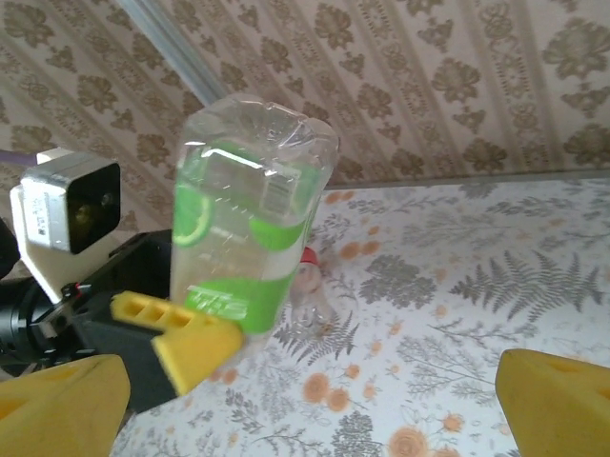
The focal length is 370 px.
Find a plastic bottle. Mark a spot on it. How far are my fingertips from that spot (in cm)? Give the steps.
Where the fingertips would meet: pixel (312, 369), depth ~ 9.3 cm
Plastic bottle: pixel (257, 161), depth ~ 13.2 cm
Ahead = object depth - fingertip depth = 13.2 - 9.3 = 3.9 cm
Right of the fingertips ~ -1.9 cm
Down from the fingertips ~ -5.9 cm
Straight-line distance = sqrt(ahead**2 + right**2 + down**2) = sqrt(3.9**2 + (-1.9)**2 + (-5.9)**2) = 7.3 cm
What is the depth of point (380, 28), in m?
0.509
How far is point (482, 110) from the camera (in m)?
0.524
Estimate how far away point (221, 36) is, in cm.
68.6
